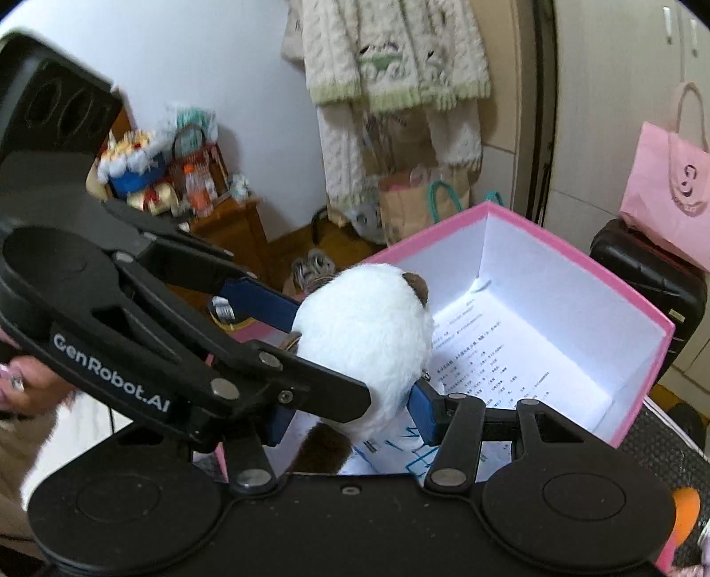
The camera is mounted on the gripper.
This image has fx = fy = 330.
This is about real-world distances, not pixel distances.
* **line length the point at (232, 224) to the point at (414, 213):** 596 millimeters
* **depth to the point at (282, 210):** 1507 millimeters
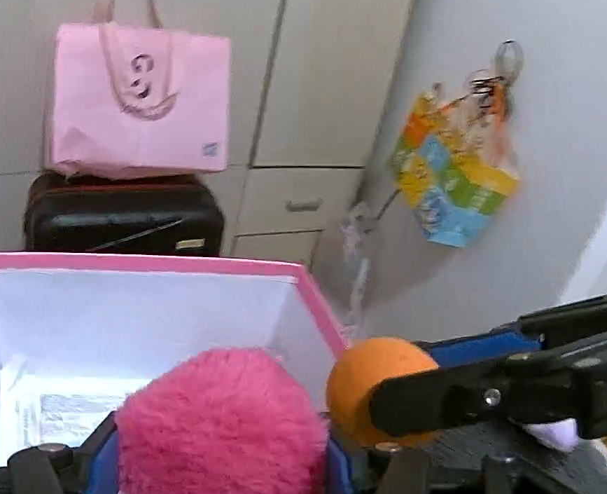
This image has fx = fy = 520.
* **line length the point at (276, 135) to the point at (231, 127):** 116 millimeters
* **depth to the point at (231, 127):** 1113 millimeters
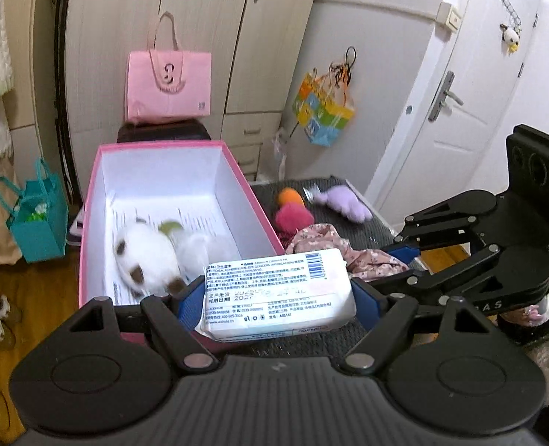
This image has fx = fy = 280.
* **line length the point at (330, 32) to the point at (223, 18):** 478 millimeters
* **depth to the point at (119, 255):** 263 millimeters
